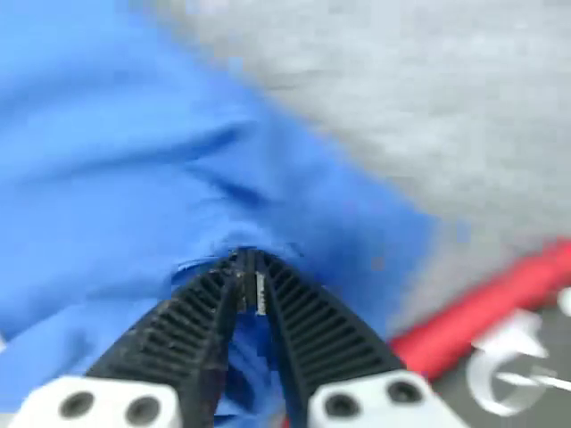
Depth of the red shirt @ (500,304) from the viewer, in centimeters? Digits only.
15.1

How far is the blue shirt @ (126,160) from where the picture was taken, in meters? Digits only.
0.128

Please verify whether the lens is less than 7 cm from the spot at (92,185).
No

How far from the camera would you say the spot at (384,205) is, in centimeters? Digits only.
14.3

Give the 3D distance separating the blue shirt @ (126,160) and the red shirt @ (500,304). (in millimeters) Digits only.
141

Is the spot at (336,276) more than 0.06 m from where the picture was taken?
Yes

